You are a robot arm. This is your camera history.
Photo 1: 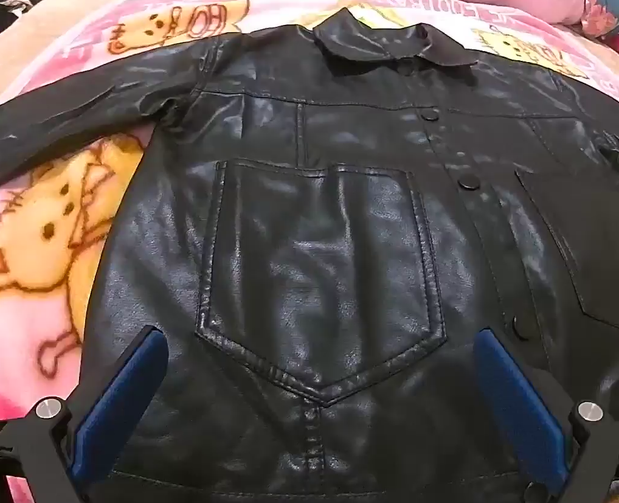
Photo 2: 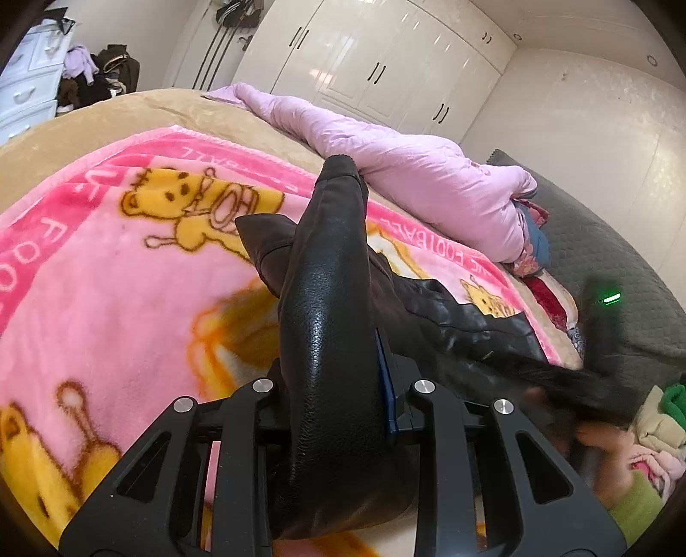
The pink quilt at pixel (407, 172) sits 29.7 inches from the camera.
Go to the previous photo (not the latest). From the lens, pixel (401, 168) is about 10.1 inches away.
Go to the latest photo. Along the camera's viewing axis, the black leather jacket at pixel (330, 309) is 3.6 inches out.
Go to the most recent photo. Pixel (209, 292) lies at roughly 8.3 inches from the camera.
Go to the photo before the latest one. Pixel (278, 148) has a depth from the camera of 10.9 inches.
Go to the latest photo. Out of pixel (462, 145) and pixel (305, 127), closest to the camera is pixel (305, 127).
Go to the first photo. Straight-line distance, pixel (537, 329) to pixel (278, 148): 8.6 inches.
